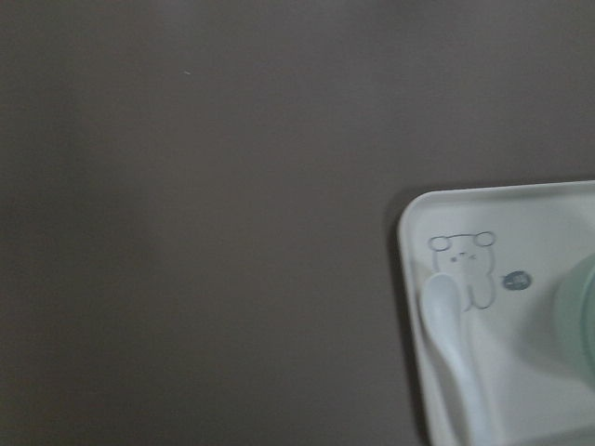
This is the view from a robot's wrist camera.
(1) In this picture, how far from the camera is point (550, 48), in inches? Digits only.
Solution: 15.5
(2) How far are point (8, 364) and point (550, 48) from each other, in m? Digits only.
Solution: 0.504
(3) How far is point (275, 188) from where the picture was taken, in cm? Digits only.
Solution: 33.1
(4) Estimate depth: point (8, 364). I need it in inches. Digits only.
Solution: 11.2
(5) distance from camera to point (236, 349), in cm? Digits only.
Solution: 31.4
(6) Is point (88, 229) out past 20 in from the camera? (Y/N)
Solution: N
